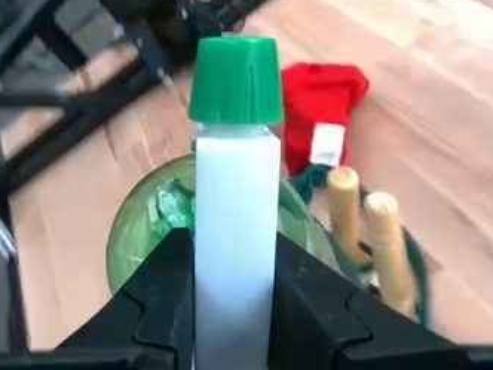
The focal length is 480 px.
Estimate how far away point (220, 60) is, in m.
0.079
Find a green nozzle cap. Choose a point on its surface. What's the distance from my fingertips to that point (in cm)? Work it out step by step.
Where the fingertips would meet: pixel (229, 245), depth ~ 10.9 cm
Green nozzle cap: pixel (233, 82), depth ~ 7.8 cm
Forward = object depth - fingertip depth = 7.8 - 10.9 = -3.1 cm
Right of the fingertips ~ -0.2 cm
Down from the fingertips ~ -3.2 cm
Total distance = sqrt(forward**2 + right**2 + down**2) = sqrt((-3.1)**2 + (-0.2)**2 + (-3.2)**2) = 4.5 cm
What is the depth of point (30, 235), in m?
0.680
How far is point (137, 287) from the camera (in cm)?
7.5
